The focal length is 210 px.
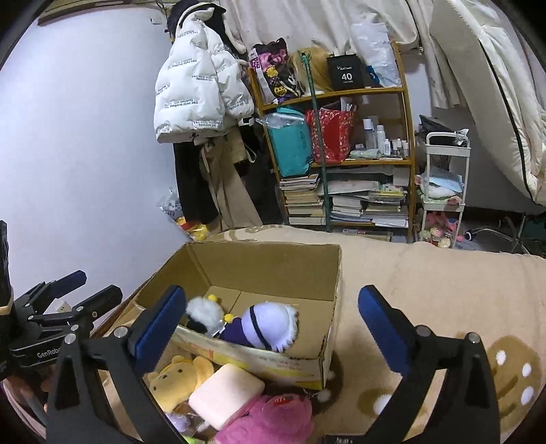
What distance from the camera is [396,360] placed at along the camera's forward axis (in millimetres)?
59

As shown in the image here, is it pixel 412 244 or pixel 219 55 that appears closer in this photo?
pixel 412 244

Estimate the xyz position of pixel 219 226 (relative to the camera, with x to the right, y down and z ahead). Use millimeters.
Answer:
(-296, -4, 1158)

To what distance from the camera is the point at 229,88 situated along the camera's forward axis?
751mm

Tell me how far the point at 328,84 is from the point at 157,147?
985 mm

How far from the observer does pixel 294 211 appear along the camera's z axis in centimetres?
112.5

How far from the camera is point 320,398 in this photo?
0.18 m

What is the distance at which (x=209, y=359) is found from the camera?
237mm

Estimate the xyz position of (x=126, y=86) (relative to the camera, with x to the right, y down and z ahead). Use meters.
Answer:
(-0.844, -0.810, 0.789)

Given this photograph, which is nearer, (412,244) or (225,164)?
(412,244)

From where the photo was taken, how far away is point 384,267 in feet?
1.08

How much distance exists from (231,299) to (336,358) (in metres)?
0.20

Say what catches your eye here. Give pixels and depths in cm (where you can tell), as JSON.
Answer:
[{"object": "cardboard box", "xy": [332, 307]}, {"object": "yellow plush", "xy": [181, 379], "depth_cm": 19.2}, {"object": "white fluffy toy", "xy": [203, 313], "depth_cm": 27.4}, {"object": "purple plush", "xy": [264, 326], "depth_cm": 23.8}]

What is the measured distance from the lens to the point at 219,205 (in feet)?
3.68

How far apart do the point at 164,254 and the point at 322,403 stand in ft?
4.06

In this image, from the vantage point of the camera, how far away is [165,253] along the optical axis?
1.18 meters

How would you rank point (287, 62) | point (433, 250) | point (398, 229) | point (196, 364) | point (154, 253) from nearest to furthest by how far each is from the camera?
point (196, 364) → point (433, 250) → point (287, 62) → point (398, 229) → point (154, 253)

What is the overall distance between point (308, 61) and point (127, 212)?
117.5 centimetres
